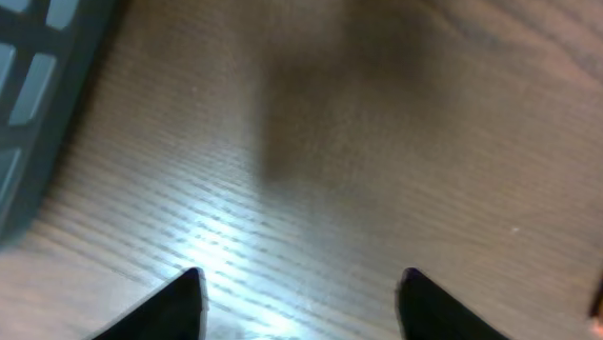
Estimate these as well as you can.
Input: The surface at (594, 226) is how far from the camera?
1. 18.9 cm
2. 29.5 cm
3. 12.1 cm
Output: 1. 18.9 cm
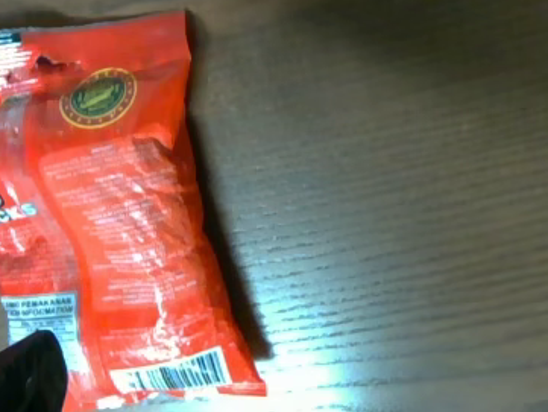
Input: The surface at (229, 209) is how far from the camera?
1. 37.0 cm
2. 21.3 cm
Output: 2. 21.3 cm
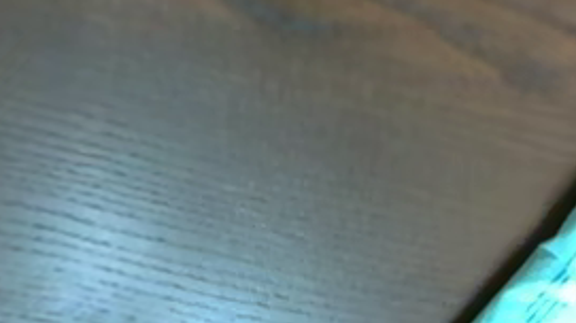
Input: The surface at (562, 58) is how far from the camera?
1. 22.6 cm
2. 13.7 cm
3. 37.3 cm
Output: 1. 22.6 cm
